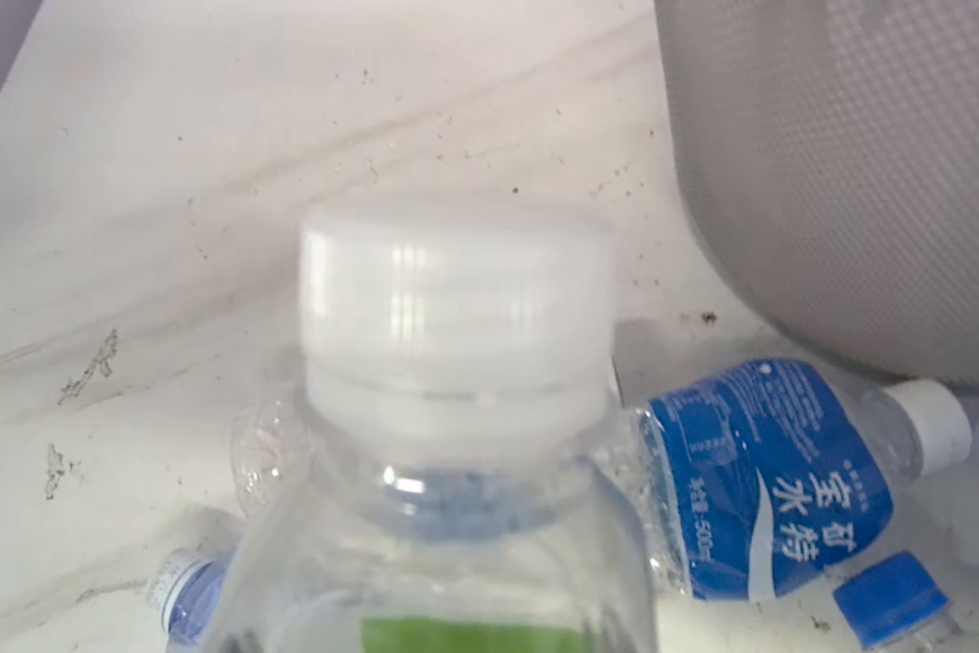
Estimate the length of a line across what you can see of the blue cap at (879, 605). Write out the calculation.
Physical size ≈ 2.9 cm
Edge pixels: (848, 623), (929, 577)
Size in the image = √((929 − 848)² + (623 − 577)²) = 93 px
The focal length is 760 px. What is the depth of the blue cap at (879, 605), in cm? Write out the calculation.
Distance from the camera = focal length × physical size / size in the image = 760 × 2.9 / 93 = 23.7 cm
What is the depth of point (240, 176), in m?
0.46
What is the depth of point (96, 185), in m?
0.49
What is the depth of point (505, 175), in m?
0.40
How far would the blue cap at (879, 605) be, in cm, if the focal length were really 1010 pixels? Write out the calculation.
Distance from the camera = focal length × physical size / size in the image = 1010 × 2.9 / 93 = 31.5 cm
